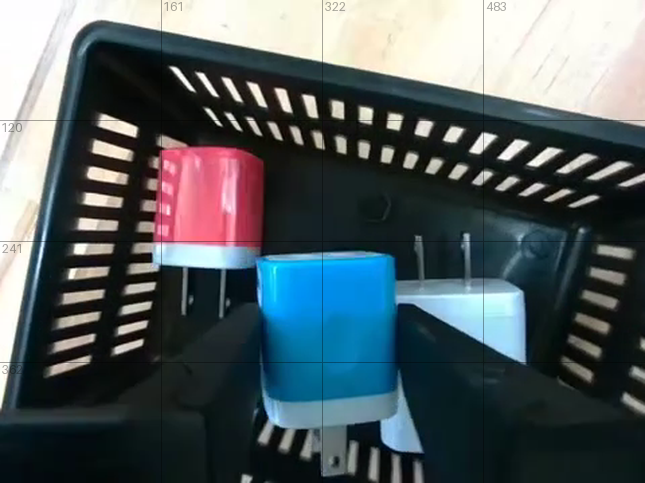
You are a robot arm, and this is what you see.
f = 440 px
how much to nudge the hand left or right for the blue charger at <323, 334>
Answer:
0.4cm left
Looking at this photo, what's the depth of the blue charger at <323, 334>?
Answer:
9.2cm
